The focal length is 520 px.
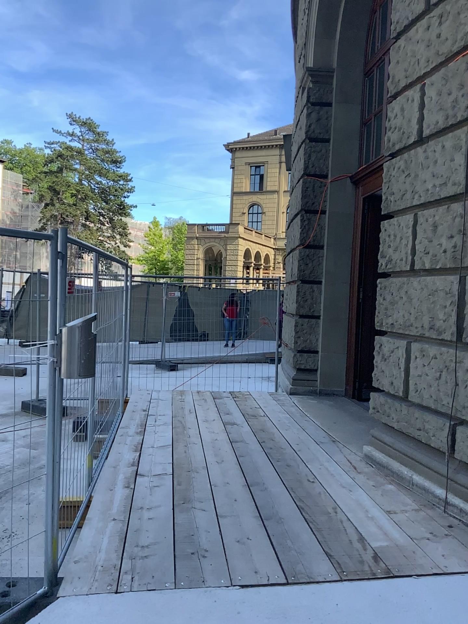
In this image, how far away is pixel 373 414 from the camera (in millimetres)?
4523

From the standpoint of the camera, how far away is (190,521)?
3.24 m

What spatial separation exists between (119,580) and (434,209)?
3.08m

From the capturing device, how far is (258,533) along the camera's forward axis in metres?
3.10

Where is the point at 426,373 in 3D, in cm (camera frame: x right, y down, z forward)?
(140, 49, 376)

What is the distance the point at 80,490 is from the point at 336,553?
2.09 meters

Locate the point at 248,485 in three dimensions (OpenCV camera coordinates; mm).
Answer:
(116, 1343, 3871)

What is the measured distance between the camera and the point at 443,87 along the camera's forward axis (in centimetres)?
373

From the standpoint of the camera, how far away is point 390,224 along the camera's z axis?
4.44 meters

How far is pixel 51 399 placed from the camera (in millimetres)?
2539

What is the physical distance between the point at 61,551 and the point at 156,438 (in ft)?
6.81

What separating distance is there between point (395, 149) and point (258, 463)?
9.57 ft

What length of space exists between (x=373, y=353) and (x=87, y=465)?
2.55 meters

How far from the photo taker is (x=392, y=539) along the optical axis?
306cm

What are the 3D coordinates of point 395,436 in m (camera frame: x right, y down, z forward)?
(1.32, 1.07, 4.23)

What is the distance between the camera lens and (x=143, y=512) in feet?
11.0

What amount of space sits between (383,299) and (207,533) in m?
2.47

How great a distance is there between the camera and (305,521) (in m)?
3.27
